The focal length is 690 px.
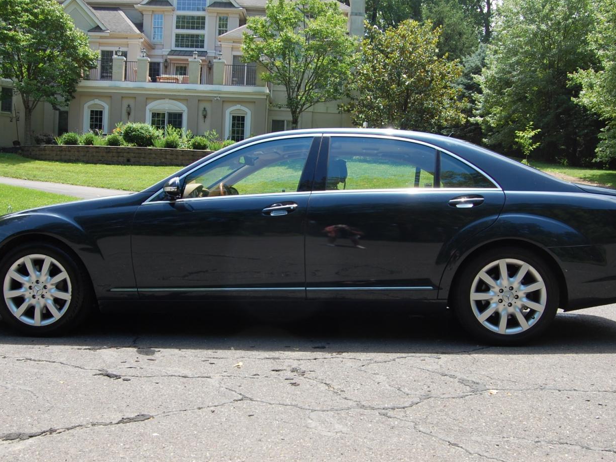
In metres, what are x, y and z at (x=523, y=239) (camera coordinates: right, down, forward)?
(1.62, 0.06, 5.18)

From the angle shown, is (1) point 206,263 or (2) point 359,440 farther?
(1) point 206,263

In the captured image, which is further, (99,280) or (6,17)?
(6,17)

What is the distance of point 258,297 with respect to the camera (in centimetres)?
531

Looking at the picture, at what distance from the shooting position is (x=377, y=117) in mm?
30408

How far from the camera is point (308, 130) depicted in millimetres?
5690

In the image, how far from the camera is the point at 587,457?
3256 millimetres

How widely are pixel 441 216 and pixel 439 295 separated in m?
0.60

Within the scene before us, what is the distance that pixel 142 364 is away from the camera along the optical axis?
15.4 ft

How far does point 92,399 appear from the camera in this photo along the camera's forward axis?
156 inches

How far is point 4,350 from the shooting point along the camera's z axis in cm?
504

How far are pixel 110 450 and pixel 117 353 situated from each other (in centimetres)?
178

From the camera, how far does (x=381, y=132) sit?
18.4 feet

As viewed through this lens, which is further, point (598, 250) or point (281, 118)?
point (281, 118)

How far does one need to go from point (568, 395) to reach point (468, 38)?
49.4 m

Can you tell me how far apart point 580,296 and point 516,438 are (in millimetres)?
2111

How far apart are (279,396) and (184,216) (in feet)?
6.14

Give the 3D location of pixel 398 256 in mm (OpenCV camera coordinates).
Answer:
(681, 190, 5224)

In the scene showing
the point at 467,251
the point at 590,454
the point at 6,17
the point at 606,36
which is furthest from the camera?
the point at 6,17

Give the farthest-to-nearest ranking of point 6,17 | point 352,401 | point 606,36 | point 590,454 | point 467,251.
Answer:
1. point 6,17
2. point 606,36
3. point 467,251
4. point 352,401
5. point 590,454

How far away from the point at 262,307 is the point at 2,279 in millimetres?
2071

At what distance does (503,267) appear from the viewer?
205 inches

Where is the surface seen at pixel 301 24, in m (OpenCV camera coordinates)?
(-0.35, -10.59, 35.67)
